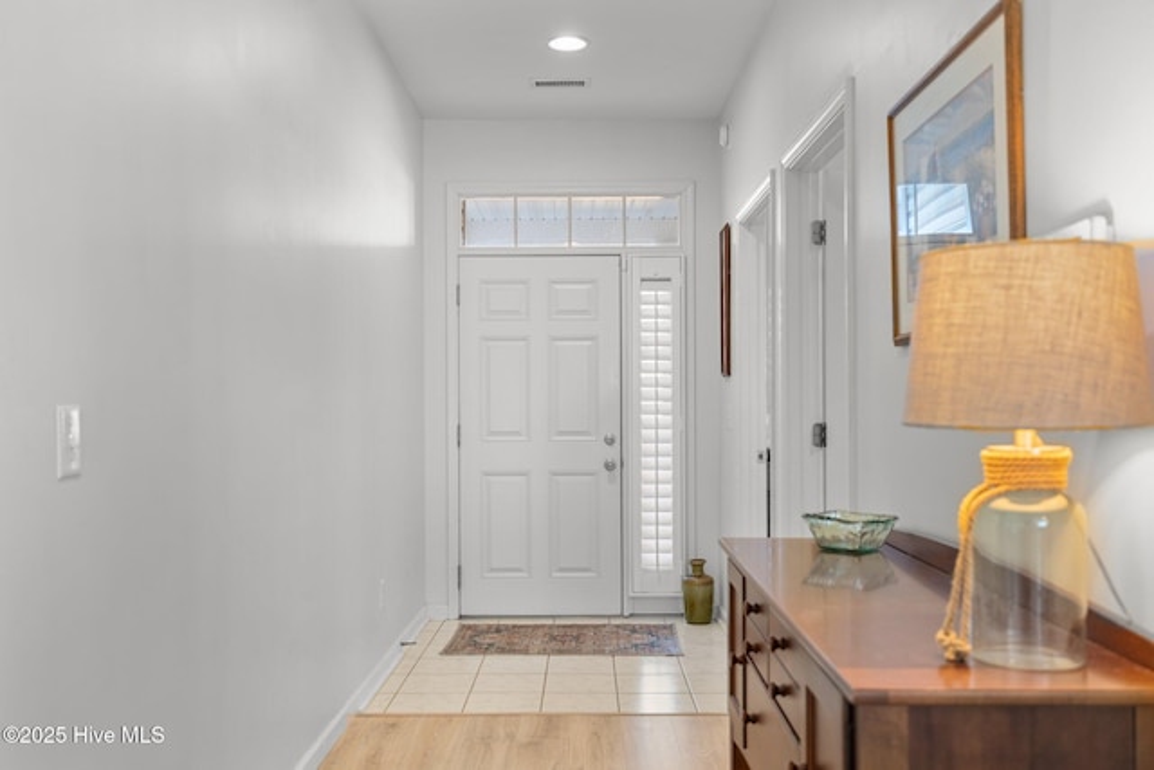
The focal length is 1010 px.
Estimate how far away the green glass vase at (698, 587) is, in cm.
512.9
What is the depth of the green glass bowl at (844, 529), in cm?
198.5
